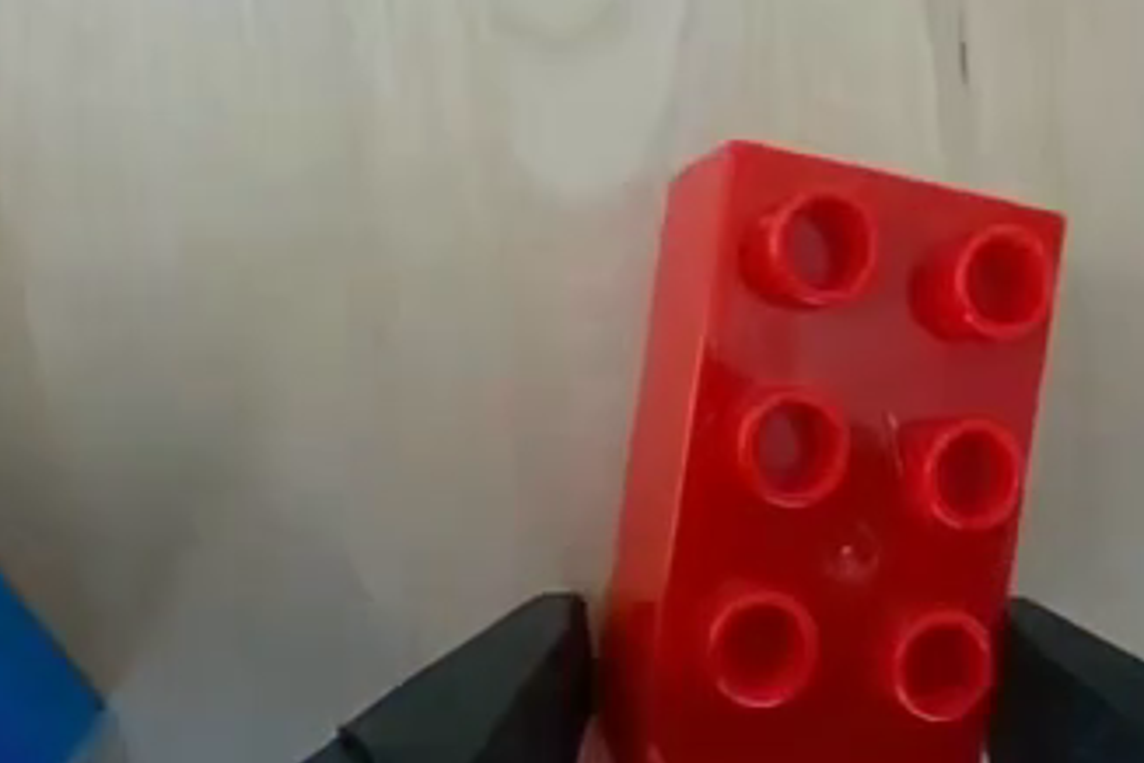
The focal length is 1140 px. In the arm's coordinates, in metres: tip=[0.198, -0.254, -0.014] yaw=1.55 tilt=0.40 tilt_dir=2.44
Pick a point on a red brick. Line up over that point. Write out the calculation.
Red brick: pixel (837, 530)
Going straight down, the gripper lands at: (795, 656)
Gap right in the picture: about -0.003 m
Gap up in the picture: about 0.015 m
Picture right, in the arm's axes = (cos(yaw), sin(yaw)) = (cos(1.55), sin(1.55)) = (0.021, 1.000)
Picture up, in the arm's axes = (-sin(yaw), cos(yaw)) = (-1.000, 0.021)
Move = gap right * picture right + gap up * picture up = -0.003 * (0.021, 1.000) + 0.015 * (-1.000, 0.021) = (-0.015, -0.003) m
New position = tip + move = (0.198, -0.254) + (-0.015, -0.003) = (0.183, -0.257) m
Length of the move = sqrt((-0.015)^2 + (-0.003)^2) = 0.015 m
Lined up before the move (within 0.02 m)? 0.015 < 0.02, so yes
